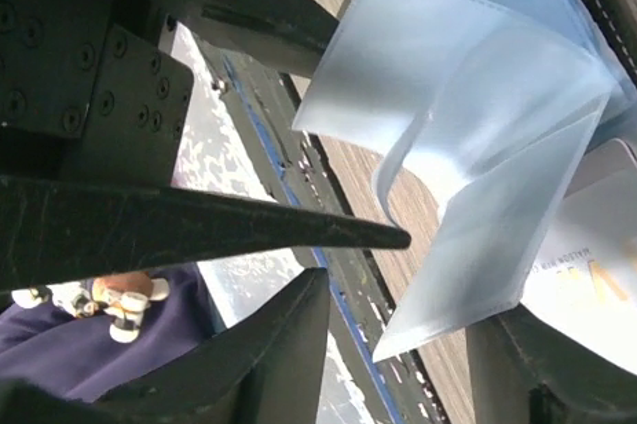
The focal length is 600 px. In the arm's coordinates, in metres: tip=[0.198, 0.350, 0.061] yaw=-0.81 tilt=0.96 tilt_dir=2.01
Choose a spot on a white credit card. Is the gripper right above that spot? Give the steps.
White credit card: pixel (625, 285)
Going straight down, the gripper lands at: (428, 264)
Offset right in the image ≈ 0.037 m
Offset up in the image ≈ 0.002 m
Image right, in the arm's axes = (cos(yaw), sin(yaw)) = (cos(-0.81), sin(-0.81)) = (0.689, -0.724)
Image up, in the arm's axes = (-sin(yaw), cos(yaw)) = (0.724, 0.689)
Move = offset right · image right + offset up · image up = 0.037 · (0.689, -0.724) + 0.002 · (0.724, 0.689) = (0.027, -0.025) m
Goal = tip + move = (0.198, 0.350) + (0.027, -0.025) = (0.225, 0.325) m
Length of the move = √(0.027² + (-0.025)²) = 0.037 m
Lined up (within 0.02 m)? 0.037 ≥ 0.02, so no
